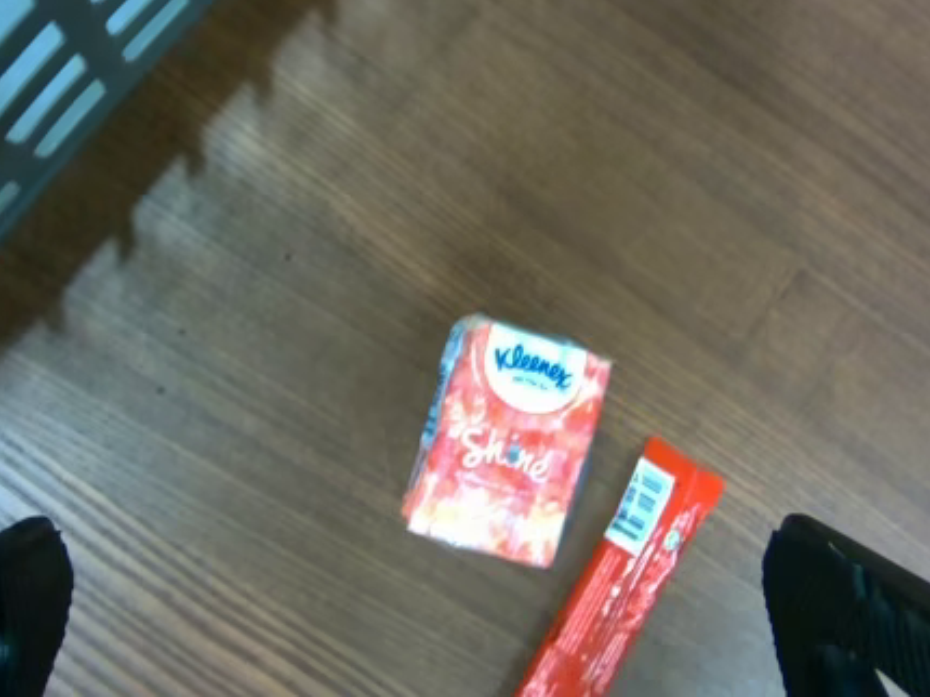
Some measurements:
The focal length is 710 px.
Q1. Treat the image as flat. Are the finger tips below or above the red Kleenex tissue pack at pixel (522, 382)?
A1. below

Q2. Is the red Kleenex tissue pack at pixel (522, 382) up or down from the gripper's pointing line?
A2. down

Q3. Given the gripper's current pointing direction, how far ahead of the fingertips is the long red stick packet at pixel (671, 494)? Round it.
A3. ~14 centimetres

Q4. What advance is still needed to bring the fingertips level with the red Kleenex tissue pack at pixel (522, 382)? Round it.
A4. ~13 centimetres

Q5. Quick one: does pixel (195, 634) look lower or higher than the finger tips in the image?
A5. lower

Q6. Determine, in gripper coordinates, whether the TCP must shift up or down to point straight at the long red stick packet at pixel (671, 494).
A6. down

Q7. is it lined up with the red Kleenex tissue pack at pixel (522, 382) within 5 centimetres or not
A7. no

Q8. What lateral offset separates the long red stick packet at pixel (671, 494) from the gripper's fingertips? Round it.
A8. 10 centimetres to the right

